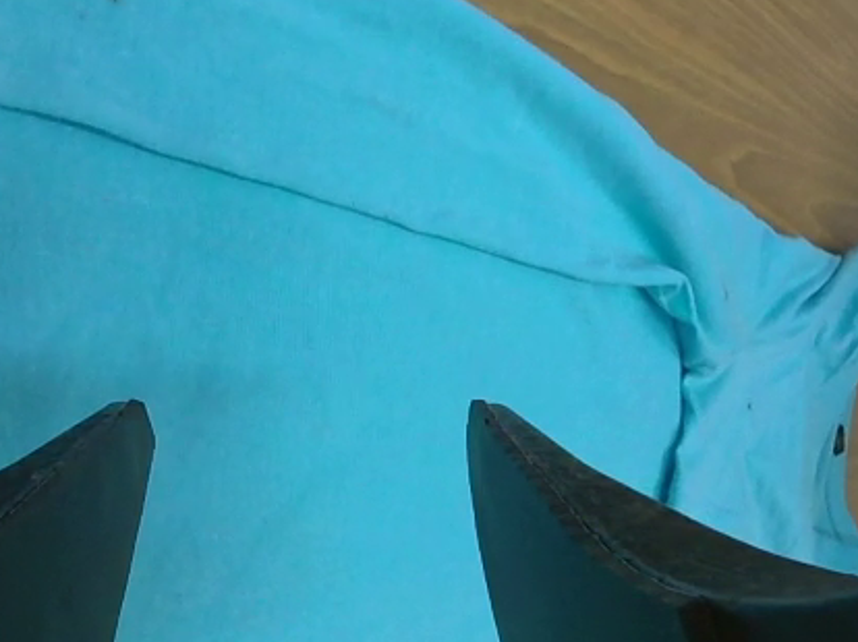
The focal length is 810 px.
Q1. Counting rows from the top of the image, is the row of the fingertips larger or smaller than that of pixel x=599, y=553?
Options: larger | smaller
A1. smaller

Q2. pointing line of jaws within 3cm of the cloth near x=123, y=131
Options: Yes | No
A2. No

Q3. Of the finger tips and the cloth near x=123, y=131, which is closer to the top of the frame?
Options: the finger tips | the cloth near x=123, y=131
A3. the cloth near x=123, y=131

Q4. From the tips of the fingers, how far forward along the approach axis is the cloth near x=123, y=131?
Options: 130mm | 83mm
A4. 83mm

